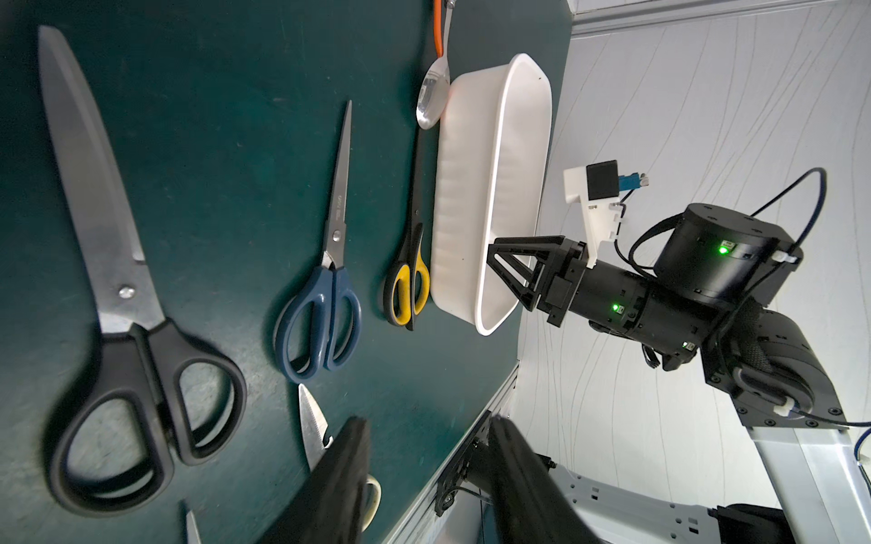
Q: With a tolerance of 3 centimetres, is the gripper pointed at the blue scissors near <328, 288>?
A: Nope
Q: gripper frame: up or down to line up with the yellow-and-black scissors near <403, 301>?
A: In the end effector's frame, pointing straight at the yellow-and-black scissors near <403, 301> requires the gripper to move down.
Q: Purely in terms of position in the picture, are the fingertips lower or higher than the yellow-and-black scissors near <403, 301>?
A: In the picture, the fingertips appear lower than the yellow-and-black scissors near <403, 301>.
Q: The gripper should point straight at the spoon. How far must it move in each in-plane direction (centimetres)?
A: For the TCP to aim directly at the spoon, the required in-plane correction is 0.5 centimetres to the right and 10.1 centimetres up.
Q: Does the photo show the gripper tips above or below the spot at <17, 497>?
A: In the photo, the gripper tips are above the spot at <17, 497>.
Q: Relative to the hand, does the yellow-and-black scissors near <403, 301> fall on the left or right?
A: To grasp the yellow-and-black scissors near <403, 301>, the jaws have to slide left.
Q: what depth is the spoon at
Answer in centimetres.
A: The depth of the spoon is 24.5 centimetres.
